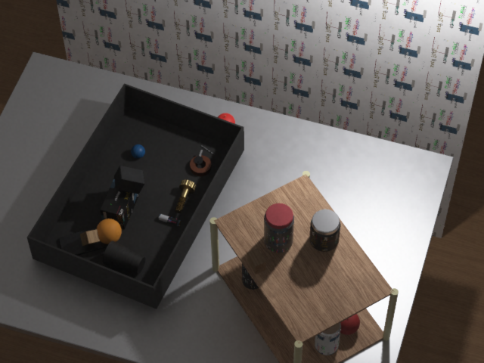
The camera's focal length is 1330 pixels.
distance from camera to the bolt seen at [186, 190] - 12.9 ft.
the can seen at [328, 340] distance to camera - 11.8 ft.
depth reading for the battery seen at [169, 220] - 12.8 ft.
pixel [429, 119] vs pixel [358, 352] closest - Pixel [358, 352].
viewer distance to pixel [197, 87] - 15.0 ft.
